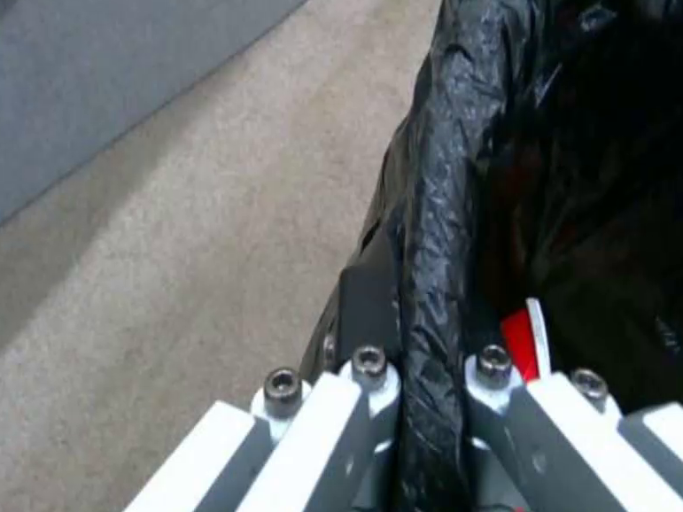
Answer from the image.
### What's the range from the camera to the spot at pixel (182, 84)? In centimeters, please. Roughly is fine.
58 centimeters.

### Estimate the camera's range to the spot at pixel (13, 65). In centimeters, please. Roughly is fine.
41 centimeters.

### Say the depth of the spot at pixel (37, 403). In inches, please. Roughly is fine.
16 inches.

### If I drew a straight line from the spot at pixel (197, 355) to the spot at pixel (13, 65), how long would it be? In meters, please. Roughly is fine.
0.26 meters.

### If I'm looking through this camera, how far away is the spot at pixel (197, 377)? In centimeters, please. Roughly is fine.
44 centimeters.

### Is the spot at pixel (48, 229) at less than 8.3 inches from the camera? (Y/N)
N.

